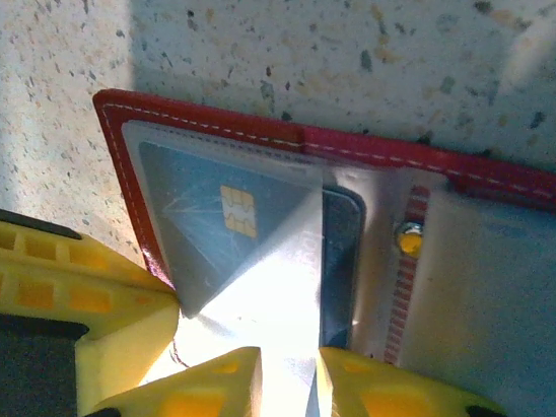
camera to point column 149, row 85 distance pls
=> About 3.8 in.
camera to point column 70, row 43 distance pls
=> About 4.2 in.
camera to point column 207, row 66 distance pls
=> About 3.2 in.
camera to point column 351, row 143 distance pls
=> About 2.6 in.
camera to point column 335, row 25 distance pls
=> About 2.5 in.
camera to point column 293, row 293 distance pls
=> About 3.4 in.
